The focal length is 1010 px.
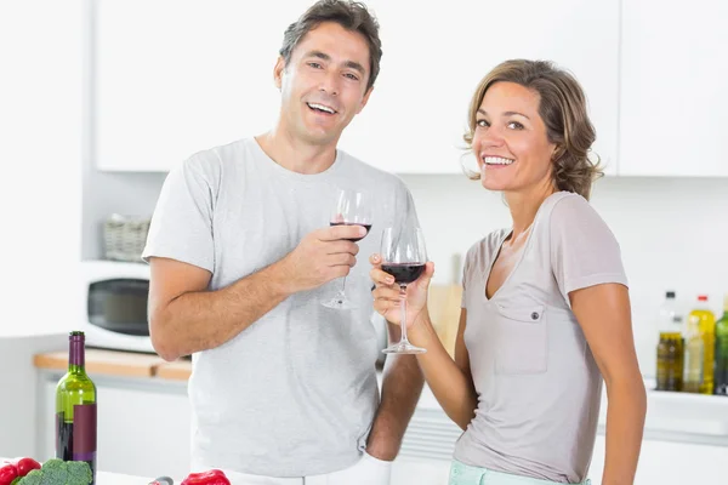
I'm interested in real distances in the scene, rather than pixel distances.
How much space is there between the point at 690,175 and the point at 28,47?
2.46 metres

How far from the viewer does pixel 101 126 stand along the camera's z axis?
386 cm

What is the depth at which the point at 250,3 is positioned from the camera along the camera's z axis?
11.7 feet

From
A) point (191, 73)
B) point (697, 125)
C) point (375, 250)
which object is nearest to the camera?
point (375, 250)

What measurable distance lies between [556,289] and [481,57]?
5.55 feet

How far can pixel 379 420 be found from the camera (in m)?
2.02

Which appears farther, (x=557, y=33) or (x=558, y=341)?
(x=557, y=33)

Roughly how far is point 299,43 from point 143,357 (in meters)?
1.97

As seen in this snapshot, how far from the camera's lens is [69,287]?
3.95m

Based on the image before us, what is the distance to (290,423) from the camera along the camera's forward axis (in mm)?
1910

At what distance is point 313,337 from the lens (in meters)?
1.95

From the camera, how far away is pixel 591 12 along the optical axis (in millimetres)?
3139

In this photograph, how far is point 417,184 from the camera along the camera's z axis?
379 cm

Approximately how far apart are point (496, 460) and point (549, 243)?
0.39m

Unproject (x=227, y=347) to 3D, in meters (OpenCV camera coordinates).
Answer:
(-0.26, 0.20, 1.92)

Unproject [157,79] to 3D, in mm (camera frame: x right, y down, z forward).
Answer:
(-773, -609, 3754)

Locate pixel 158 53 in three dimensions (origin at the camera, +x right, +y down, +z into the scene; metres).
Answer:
(-0.76, -0.70, 3.74)

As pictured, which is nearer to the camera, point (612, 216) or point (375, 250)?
point (375, 250)

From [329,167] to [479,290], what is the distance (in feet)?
1.37

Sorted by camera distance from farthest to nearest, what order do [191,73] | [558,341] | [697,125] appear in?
[191,73]
[697,125]
[558,341]

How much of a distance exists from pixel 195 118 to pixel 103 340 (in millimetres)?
901

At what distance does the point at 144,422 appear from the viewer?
11.6 feet

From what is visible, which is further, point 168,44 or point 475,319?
point 168,44
